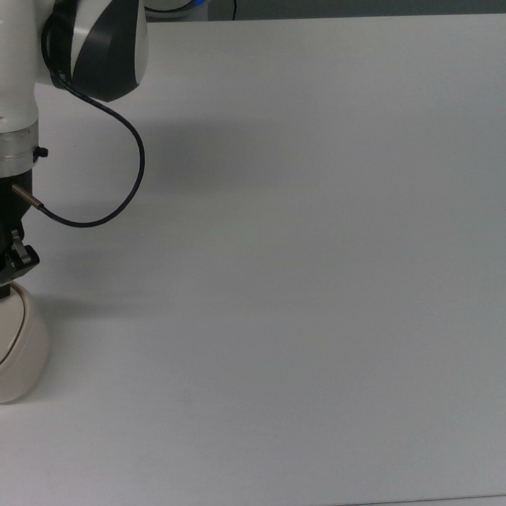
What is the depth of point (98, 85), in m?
0.61
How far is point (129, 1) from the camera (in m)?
0.60
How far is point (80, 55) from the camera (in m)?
0.59
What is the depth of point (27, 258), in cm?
64.7
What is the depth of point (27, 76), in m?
0.55
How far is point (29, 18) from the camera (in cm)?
52.8
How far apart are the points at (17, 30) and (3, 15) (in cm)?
1.7
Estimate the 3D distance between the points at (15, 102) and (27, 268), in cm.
18.2
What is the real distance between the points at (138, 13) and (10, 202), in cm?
22.3
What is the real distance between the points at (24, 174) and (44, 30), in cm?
13.9
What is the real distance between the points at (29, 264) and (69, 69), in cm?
20.0
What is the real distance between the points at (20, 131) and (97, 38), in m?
0.11
